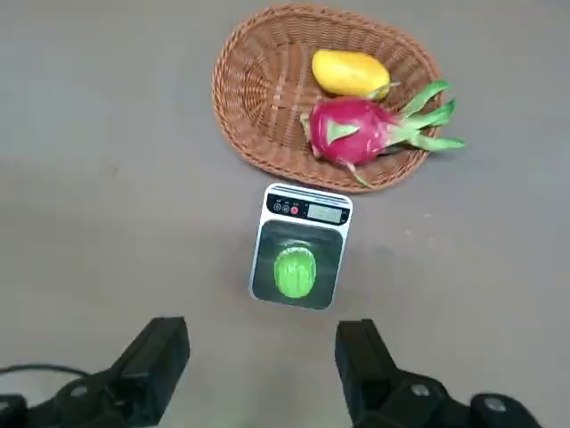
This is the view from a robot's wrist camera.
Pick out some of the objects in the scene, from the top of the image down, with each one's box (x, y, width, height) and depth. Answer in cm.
- brown wicker basket: [212, 4, 228, 189], 56.0 cm
- yellow mango: [312, 49, 78, 50], 50.1 cm
- pink dragon fruit: [300, 80, 164, 106], 44.7 cm
- digital kitchen scale: [249, 184, 104, 125], 57.9 cm
- green fruit: [274, 247, 42, 52], 51.1 cm

